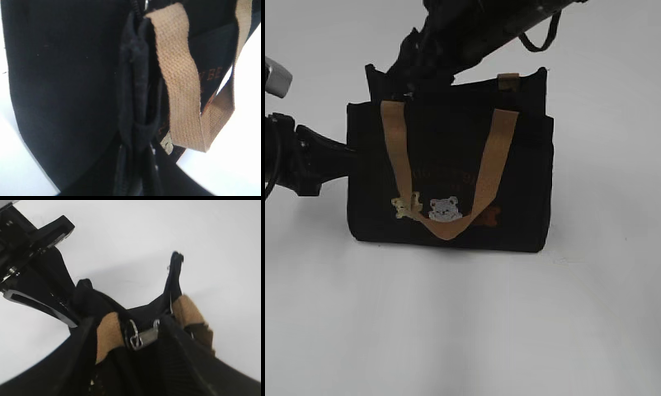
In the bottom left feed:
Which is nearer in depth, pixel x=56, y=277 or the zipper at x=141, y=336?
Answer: zipper at x=141, y=336
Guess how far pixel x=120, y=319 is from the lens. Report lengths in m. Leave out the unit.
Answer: 0.159
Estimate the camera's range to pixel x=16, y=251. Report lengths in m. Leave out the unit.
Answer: 0.177
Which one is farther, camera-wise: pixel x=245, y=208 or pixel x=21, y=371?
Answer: pixel x=245, y=208
